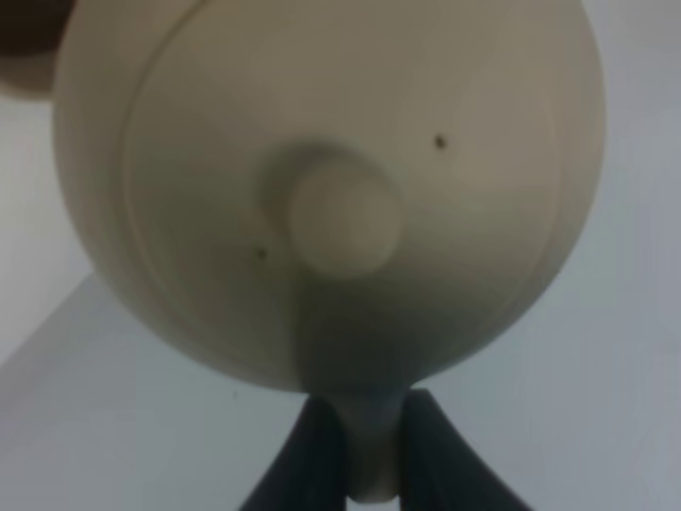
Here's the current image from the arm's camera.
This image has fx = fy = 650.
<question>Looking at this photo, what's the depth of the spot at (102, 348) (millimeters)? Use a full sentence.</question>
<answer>Measured from the camera, the spot at (102, 348) is 417mm away.</answer>
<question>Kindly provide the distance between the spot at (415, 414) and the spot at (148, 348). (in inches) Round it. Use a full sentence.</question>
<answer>The estimated distance from the spot at (148, 348) to the spot at (415, 414) is 13in.</answer>
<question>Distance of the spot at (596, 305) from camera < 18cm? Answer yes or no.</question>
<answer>No</answer>
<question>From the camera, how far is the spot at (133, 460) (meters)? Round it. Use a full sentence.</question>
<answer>From where the picture was taken, the spot at (133, 460) is about 0.42m away.</answer>
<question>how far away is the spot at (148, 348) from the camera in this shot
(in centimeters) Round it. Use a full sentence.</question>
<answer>The spot at (148, 348) is at a depth of 41cm.</answer>
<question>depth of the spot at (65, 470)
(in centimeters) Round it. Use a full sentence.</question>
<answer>The range from the camera to the spot at (65, 470) is 42cm.</answer>
